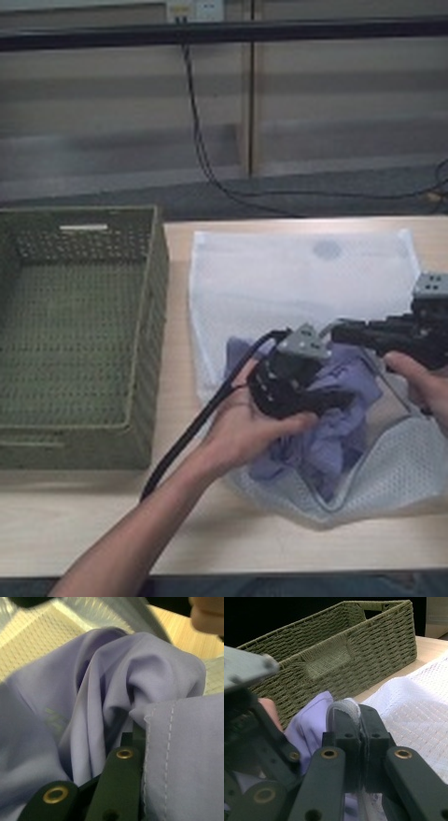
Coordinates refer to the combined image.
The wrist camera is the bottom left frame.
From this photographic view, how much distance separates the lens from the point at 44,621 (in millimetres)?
284

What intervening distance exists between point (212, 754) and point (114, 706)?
63mm

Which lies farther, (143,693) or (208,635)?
(208,635)

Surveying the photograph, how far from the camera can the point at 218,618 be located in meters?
0.113

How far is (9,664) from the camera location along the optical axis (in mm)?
234

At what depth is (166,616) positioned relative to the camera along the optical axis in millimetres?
314

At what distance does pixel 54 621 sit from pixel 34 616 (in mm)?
28

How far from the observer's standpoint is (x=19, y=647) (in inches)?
9.89

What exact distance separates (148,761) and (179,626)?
0.288 m

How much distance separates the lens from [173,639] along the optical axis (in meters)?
0.283

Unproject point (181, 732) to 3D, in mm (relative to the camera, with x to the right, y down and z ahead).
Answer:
(24, 8, 68)

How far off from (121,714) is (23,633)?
21.1cm

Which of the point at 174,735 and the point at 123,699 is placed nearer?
the point at 174,735

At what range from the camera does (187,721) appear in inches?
2.68

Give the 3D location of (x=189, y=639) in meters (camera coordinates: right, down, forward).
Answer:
(0.114, -0.102, 0.284)

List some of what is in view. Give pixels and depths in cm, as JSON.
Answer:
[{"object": "garment", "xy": [105, 713], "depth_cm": 11.6}]

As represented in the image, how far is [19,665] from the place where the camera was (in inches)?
9.17

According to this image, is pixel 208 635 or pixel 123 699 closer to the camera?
pixel 123 699
